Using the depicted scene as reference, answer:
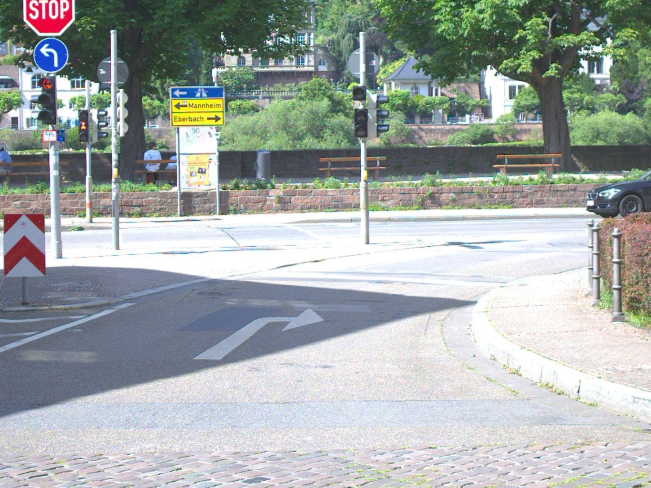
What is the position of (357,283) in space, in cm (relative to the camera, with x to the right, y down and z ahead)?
(46, 56, 2218)

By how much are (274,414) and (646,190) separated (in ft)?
96.9

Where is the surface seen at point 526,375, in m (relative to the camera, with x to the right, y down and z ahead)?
(1.65, 1.07, 12.67)

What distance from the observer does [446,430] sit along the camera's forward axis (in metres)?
9.81

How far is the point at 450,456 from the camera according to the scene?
8.85 metres

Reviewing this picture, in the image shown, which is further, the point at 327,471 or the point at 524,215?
the point at 524,215

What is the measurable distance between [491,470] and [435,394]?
2938mm

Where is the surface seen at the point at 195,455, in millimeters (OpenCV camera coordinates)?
(-750, 1216, 8869)

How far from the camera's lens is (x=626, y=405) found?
34.6 feet

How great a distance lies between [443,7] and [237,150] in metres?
8.84

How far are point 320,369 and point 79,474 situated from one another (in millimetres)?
4989

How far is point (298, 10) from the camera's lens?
148 feet

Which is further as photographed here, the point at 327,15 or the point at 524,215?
the point at 327,15

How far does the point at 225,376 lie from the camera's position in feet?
41.9

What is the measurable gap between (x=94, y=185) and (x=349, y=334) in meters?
27.6

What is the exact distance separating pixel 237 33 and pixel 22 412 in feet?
117

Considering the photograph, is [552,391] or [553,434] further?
[552,391]

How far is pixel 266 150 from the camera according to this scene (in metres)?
52.1

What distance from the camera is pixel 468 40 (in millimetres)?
49814

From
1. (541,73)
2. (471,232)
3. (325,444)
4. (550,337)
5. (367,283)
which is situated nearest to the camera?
(325,444)

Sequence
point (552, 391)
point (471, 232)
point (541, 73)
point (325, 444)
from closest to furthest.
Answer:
point (325, 444) → point (552, 391) → point (471, 232) → point (541, 73)

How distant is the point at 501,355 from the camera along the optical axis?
46.4 ft

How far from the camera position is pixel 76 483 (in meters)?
8.03
